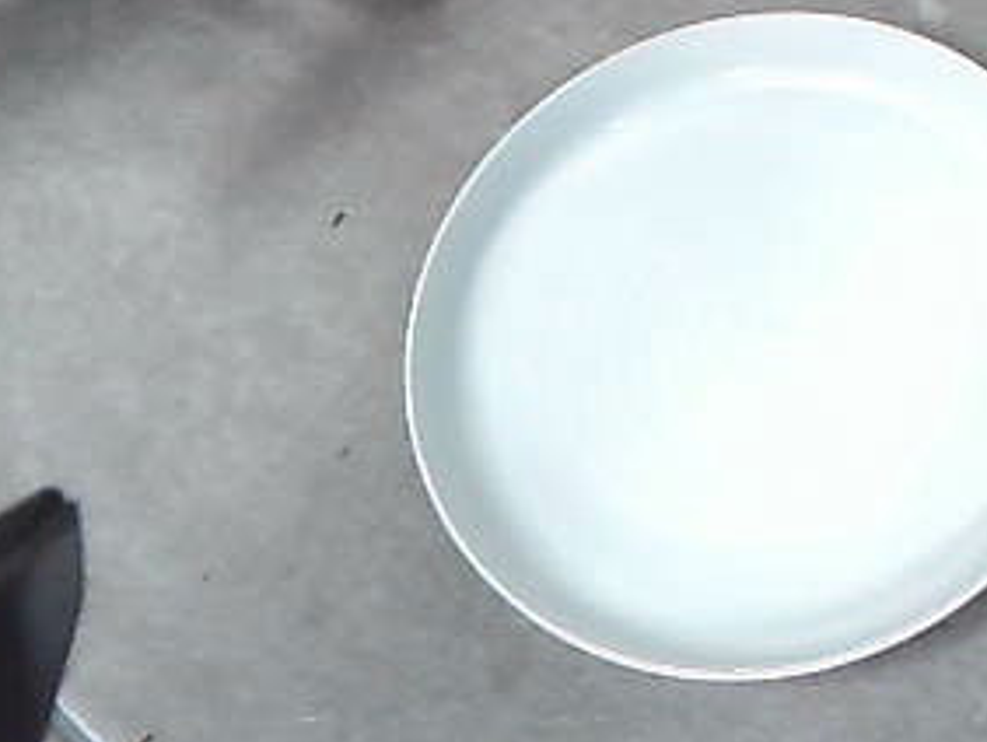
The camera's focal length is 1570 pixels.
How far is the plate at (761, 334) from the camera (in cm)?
43.2
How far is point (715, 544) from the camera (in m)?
0.393
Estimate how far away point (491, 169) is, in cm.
45.6
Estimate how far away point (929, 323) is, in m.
0.403
